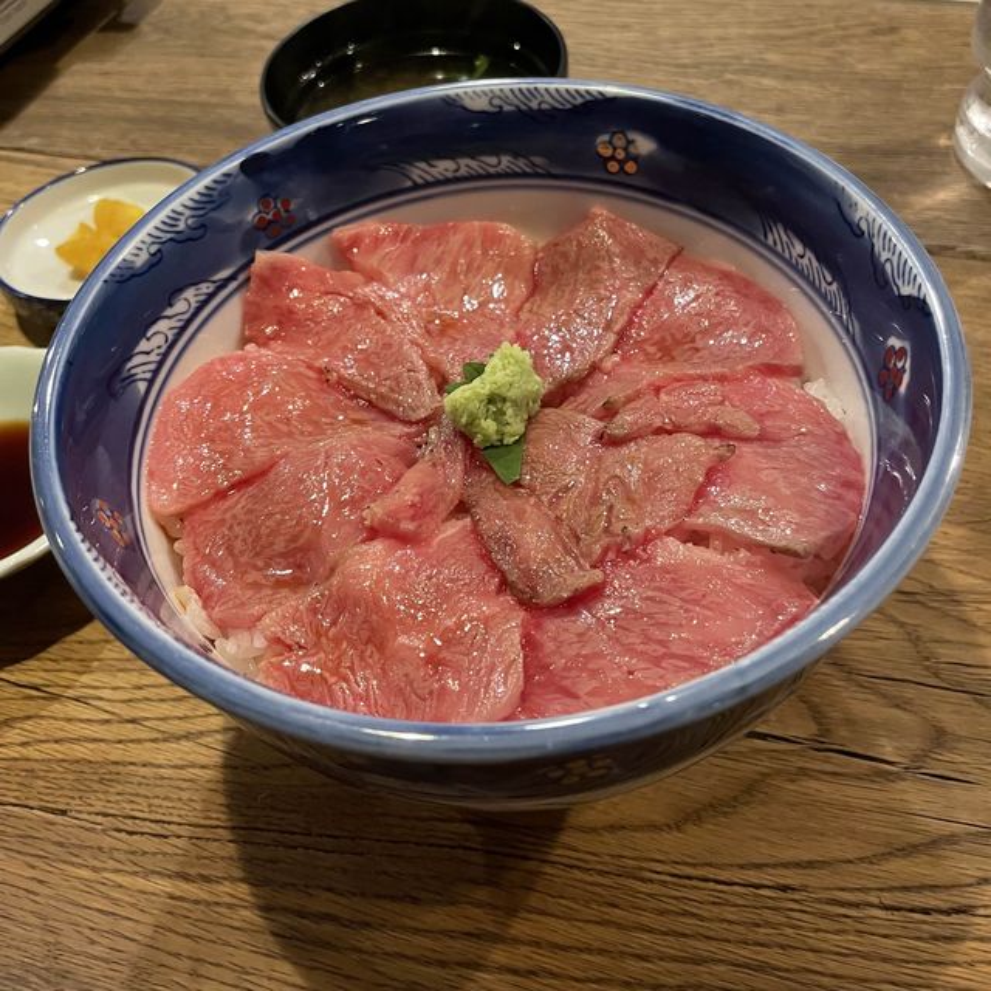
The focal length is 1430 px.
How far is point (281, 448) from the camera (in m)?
0.300
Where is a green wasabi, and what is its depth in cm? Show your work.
Location: (496, 398)
Edges: (468, 435), (528, 355)
Span in pixels = √((528 - 468)² + (435 - 355)²) = 100 px
Real span ≈ 2.0 cm
Depth = focal length · real span / span in pixels = 1430 · 2.0 / 100 = 28.6 cm
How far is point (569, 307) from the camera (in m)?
0.321
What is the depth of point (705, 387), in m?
0.298
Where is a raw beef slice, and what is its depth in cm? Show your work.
Location: (655, 627)
Edges: (528, 674), (792, 578)
Span in pixels = √((792 - 528)² + (674 - 578)²) = 281 px
Real span ≈ 5.1 cm
Depth = focal length · real span / span in pixels = 1430 · 5.1 / 281 = 26.0 cm
